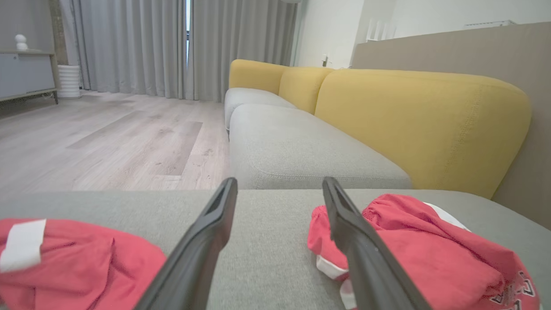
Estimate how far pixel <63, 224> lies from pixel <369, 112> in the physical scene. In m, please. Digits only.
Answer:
1.09
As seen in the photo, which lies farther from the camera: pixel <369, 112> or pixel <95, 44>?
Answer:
pixel <95, 44>
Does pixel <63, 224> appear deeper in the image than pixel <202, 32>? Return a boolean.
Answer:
False
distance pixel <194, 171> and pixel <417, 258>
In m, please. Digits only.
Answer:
1.18
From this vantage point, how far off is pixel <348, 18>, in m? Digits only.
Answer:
1.86
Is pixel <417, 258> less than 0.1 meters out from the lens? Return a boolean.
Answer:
False
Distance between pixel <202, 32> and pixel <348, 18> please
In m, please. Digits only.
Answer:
2.14
